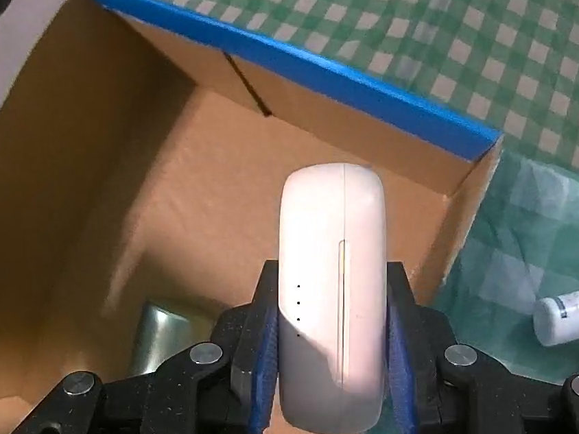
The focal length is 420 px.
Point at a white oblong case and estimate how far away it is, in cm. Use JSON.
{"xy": [333, 295], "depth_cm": 9.6}
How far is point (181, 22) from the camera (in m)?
0.171
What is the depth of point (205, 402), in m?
0.067
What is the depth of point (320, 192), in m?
0.106
